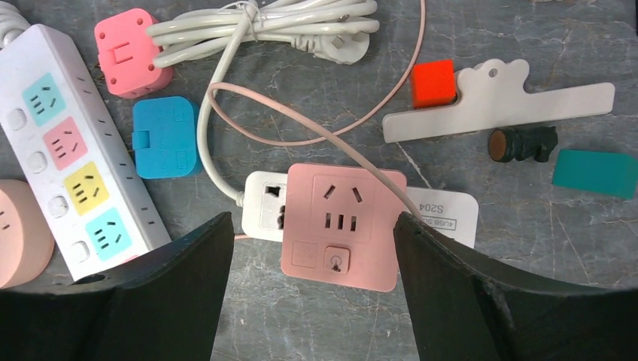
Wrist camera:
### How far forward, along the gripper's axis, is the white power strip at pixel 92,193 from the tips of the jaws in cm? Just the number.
7.5

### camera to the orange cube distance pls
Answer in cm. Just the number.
21.6

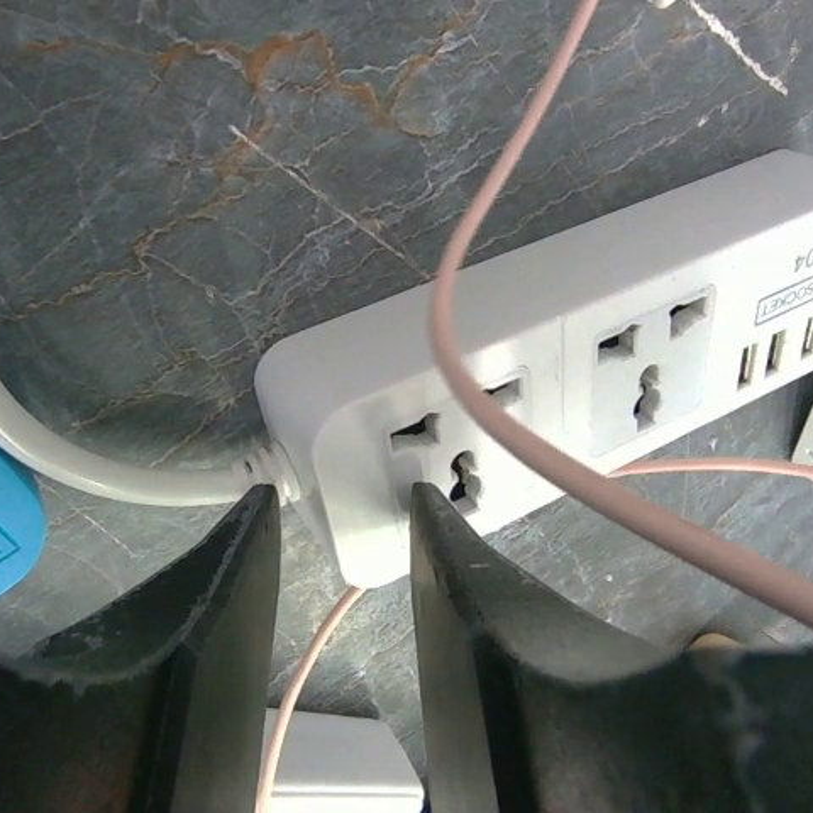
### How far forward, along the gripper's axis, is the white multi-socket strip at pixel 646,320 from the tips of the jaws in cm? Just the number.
3.1

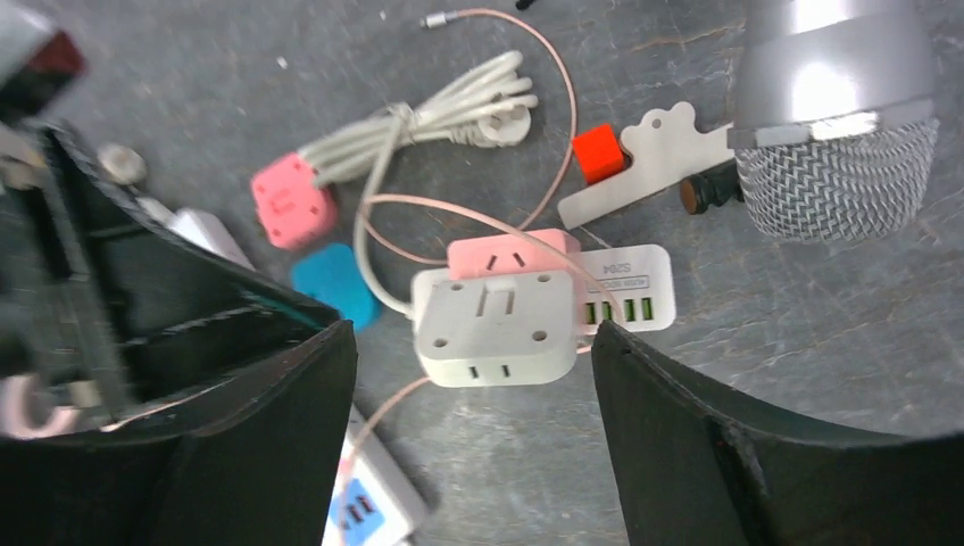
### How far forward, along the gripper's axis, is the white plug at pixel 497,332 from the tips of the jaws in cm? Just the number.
2.7

